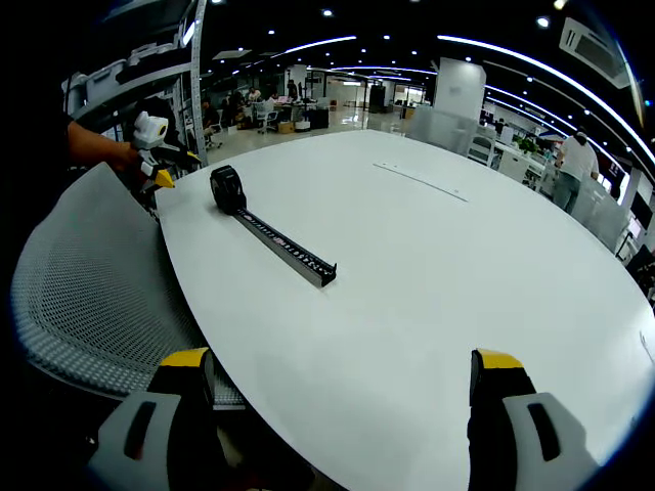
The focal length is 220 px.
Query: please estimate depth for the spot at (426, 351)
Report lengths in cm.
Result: 20.0 centimeters
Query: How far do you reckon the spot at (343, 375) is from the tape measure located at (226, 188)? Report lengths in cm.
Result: 35.7 centimeters
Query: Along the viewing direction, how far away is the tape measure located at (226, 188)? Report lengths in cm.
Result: 35.2 centimeters
